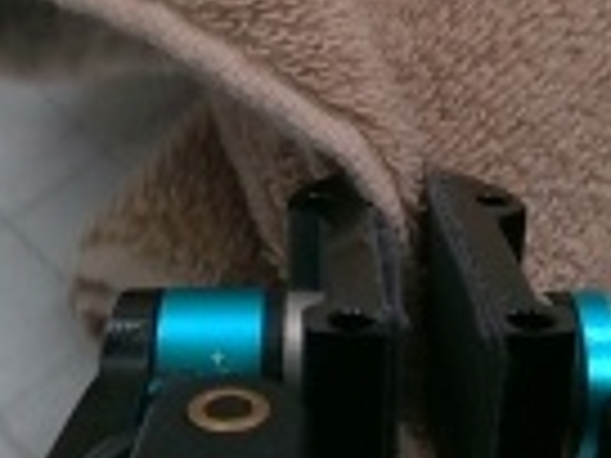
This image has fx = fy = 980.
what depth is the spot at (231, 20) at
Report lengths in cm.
9.9
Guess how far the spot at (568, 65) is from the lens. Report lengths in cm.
11.9
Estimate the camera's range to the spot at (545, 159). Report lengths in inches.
4.4
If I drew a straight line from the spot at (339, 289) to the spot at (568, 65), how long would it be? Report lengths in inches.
2.1
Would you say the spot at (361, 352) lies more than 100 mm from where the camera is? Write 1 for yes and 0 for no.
0
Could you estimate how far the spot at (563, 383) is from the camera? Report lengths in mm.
76
